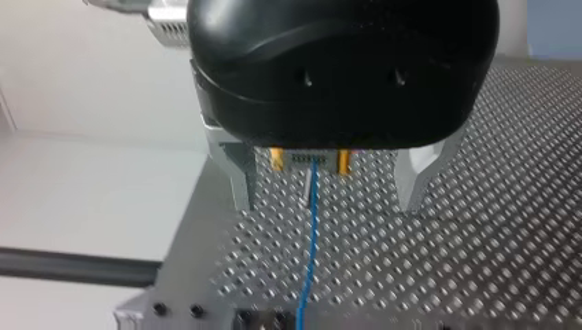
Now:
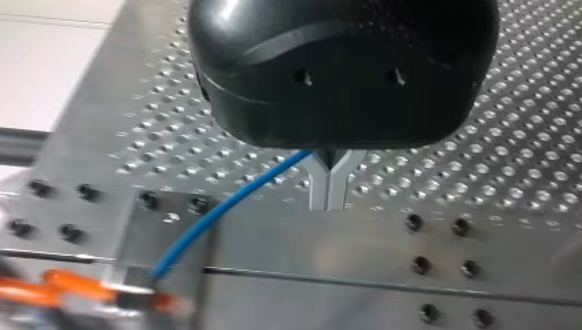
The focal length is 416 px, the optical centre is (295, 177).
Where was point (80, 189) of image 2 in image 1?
[193, 308]
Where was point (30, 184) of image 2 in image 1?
[154, 306]
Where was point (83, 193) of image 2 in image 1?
[194, 312]
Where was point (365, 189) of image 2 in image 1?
[405, 305]
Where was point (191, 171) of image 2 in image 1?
[272, 292]
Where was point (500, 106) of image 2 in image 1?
[500, 234]
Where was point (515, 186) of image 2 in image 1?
[520, 301]
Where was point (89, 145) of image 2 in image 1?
[193, 272]
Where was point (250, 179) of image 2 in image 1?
[317, 298]
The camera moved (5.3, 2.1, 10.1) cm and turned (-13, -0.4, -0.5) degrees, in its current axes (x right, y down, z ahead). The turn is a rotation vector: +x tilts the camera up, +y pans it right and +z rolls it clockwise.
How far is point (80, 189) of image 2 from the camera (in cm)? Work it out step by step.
In image 1: (193, 308)
Lens distortion: small
With the camera's turn undone = (193, 308) rotated by (13, 0.4, 0.5) degrees = (200, 209)
Disparity in x = 200 − 80 = 120 px
Pixels from centre = 200 − 295 = -95 px
Depth = (focal length × move right − pixels from centre × move ahead) ÷ disparity = (416 × 5.3 − (-95) × 10.1) ÷ 120 = (2204.8 − (-959.5)) ÷ 120 = 3164.3 ÷ 120 = 26.4 cm
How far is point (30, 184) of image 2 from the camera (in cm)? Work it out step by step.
In image 1: (154, 306)
Lens distortion: small
With the camera's turn undone = (154, 306) rotated by (13, 0.4, 0.5) degrees = (162, 206)
Disparity in x = 162 − 30 = 132 px
Pixels from centre = 162 − 295 = -133 px
Depth = (focal length × move right − pixels from centre × move ahead) ÷ disparity = (416 × 5.3 − (-133) × 10.1) ÷ 132 = (2204.8 − (-1343.3)) ÷ 132 = 3548.1 ÷ 132 = 26.9 cm
